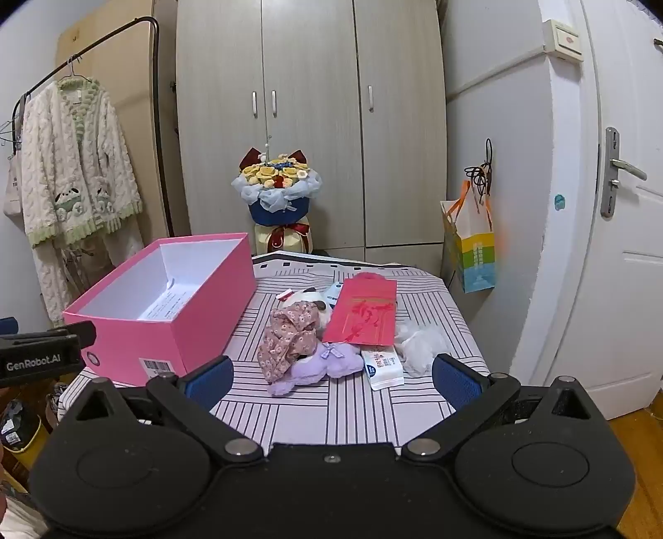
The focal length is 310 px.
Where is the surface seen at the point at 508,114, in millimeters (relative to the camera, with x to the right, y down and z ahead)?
(485, -477, 646)

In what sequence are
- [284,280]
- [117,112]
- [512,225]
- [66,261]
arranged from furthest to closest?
[66,261]
[117,112]
[512,225]
[284,280]

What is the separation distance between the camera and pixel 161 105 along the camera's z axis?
106.3 cm

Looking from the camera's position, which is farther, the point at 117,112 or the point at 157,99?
the point at 117,112

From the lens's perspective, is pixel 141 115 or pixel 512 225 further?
pixel 141 115

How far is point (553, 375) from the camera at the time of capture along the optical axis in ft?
2.40

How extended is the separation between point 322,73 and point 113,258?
119.3 centimetres

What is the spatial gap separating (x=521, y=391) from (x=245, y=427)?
0.29 metres

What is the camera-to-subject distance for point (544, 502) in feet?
0.11

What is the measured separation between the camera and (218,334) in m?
0.41

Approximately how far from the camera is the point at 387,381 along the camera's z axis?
1.140 feet

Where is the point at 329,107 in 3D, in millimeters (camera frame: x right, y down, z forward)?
(-10, -673, 1007)

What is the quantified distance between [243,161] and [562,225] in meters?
0.96

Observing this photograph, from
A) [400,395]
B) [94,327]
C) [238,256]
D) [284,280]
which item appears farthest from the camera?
[284,280]

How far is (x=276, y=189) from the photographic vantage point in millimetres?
866

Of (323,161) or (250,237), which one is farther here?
(250,237)

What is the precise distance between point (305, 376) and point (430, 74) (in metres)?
1.21

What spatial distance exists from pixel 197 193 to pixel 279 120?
425 mm

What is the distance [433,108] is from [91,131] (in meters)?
1.37

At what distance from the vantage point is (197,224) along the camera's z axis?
3.801 ft

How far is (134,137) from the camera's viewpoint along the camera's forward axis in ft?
3.46

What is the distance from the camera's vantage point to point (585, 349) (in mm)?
679

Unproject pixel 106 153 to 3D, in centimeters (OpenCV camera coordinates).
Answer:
(-92.4, -55.2, 92.2)
